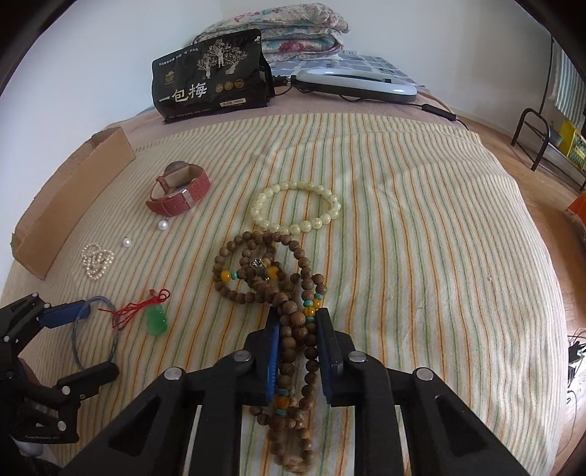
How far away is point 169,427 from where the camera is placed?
0.04 m

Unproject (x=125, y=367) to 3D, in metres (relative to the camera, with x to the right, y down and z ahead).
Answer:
(-0.116, 0.077, 0.106)

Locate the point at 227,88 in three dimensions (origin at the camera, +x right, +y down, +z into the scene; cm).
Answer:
(-11.1, -27.8, 28.8)

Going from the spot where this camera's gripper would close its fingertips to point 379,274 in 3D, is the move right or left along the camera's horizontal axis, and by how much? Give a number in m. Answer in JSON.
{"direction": "right", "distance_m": 0.051}

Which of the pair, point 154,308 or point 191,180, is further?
point 191,180

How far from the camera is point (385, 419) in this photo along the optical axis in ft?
0.15

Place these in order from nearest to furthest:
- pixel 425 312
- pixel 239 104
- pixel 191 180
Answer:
pixel 425 312 < pixel 191 180 < pixel 239 104

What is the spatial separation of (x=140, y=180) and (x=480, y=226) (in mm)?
369

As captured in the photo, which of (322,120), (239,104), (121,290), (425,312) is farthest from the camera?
(239,104)

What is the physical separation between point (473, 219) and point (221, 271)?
8.12 inches

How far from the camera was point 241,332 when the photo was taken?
0.12 m

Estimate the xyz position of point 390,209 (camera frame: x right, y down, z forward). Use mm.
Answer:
(73, -35, 159)

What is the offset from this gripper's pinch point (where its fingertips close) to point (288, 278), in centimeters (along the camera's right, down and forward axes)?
(-0.5, -2.2, 0.5)

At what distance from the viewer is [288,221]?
160mm

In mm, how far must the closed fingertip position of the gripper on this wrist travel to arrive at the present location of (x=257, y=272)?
35

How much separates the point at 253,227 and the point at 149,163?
0.714 ft

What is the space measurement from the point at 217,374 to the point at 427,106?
1.491 ft

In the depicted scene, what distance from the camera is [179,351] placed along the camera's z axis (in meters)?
0.12

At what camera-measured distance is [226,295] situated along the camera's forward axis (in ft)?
0.43

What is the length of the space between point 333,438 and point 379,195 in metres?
0.17

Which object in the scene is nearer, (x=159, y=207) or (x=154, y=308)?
(x=154, y=308)

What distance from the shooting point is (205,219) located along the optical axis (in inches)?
6.67

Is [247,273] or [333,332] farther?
[247,273]

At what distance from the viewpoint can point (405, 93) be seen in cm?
28.7

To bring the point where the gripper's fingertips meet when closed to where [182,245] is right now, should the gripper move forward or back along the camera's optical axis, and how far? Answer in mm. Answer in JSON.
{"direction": "forward", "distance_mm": 28}

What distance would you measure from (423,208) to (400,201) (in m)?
0.02

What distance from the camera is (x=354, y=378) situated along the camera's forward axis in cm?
7.0
